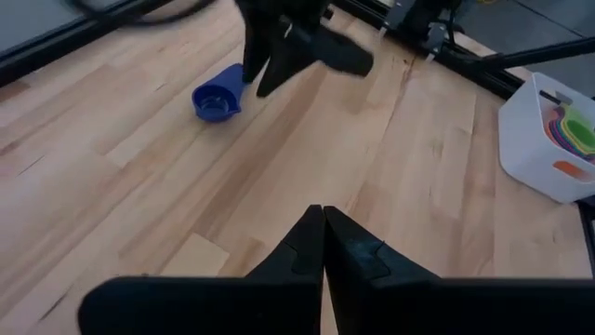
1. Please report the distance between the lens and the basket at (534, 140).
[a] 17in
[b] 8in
a
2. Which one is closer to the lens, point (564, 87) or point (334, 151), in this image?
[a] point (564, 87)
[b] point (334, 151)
b
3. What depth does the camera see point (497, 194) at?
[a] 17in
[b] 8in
a
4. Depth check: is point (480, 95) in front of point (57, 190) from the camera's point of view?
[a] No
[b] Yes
a
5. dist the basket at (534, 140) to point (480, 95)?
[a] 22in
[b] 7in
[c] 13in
b
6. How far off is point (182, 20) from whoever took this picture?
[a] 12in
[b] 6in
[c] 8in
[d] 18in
d
